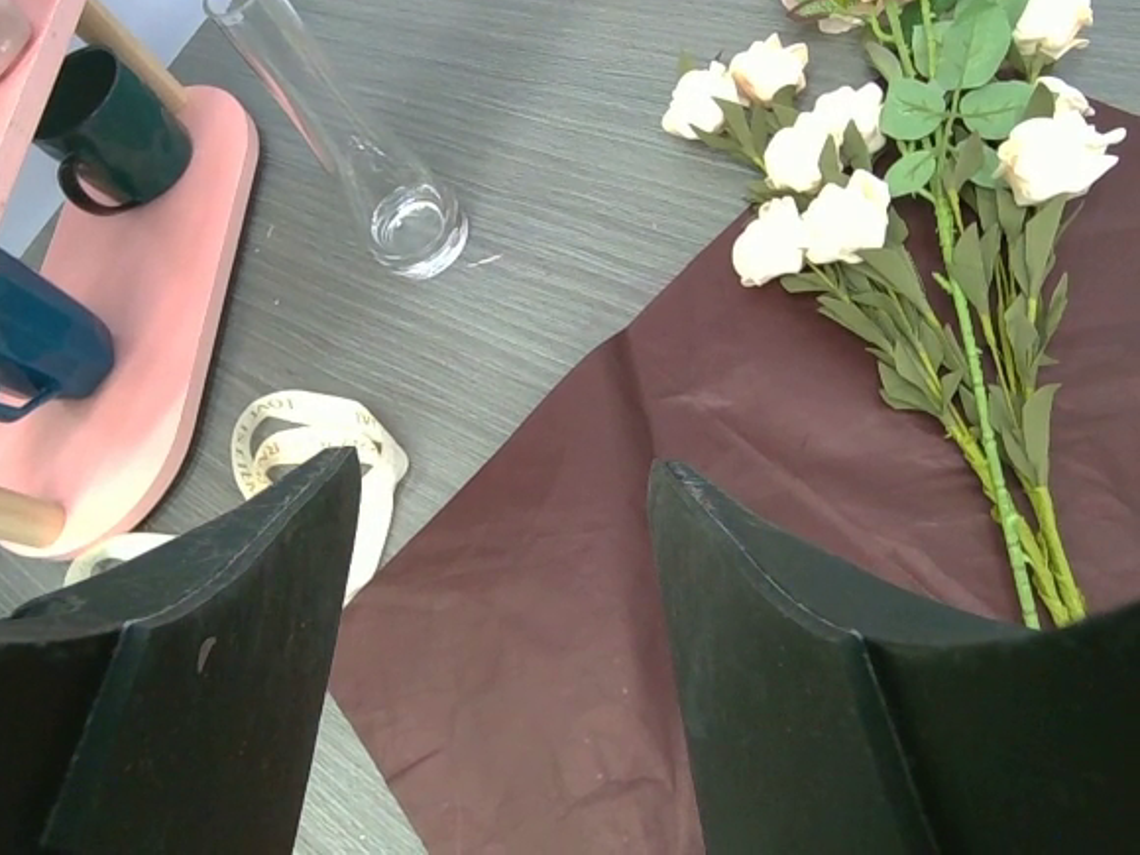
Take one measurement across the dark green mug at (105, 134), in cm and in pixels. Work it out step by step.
True span: about 9.3 cm
Edge pixels: (59, 181), (150, 90)
Apparent span = sqrt((150 - 59)^2 + (181 - 90)^2) = 129 px
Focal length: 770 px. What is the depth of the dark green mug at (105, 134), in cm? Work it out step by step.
Depth = focal length * true span / apparent span = 770 * 9.3 / 129 = 55.5 cm
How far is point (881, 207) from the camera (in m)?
0.373
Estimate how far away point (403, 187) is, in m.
0.500
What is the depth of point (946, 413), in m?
0.361
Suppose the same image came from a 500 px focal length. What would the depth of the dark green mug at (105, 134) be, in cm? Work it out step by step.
Depth = focal length * true span / apparent span = 500 * 9.3 / 129 = 36.0 cm
